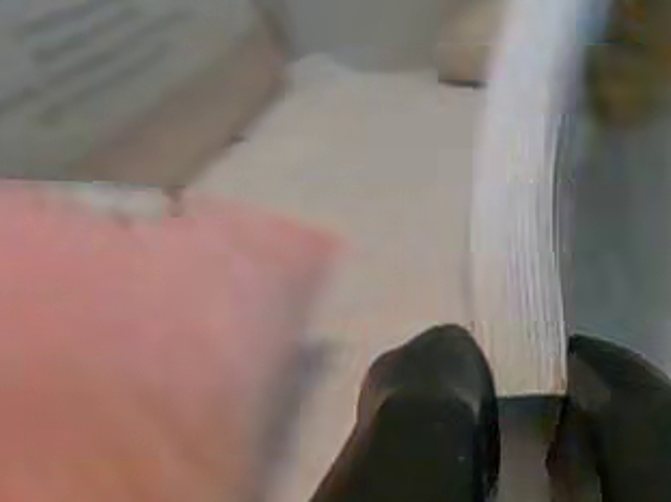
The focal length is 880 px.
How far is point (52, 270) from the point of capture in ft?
1.023

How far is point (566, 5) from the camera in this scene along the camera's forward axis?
10.0cm

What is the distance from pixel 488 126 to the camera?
98mm

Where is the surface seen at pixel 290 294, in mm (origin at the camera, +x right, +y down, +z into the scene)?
(-19, 20, 400)

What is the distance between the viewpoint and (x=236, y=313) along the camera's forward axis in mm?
348

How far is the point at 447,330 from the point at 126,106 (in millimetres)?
717

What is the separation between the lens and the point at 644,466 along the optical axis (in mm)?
69

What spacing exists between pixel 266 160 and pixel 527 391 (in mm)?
776

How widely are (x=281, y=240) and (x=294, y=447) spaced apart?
98mm

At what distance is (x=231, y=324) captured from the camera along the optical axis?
34.0 centimetres

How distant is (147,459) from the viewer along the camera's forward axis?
25.5 centimetres

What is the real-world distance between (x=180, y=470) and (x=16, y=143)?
0.417 m

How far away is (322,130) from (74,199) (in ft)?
1.885

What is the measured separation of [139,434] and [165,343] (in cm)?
4.8

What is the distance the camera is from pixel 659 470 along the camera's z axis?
0.068 meters

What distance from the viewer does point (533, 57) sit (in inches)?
3.90

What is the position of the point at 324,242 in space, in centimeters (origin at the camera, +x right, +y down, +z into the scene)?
(-0.4, -0.4, 46.0)

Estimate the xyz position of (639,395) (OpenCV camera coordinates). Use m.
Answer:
(0.028, 0.013, 0.078)
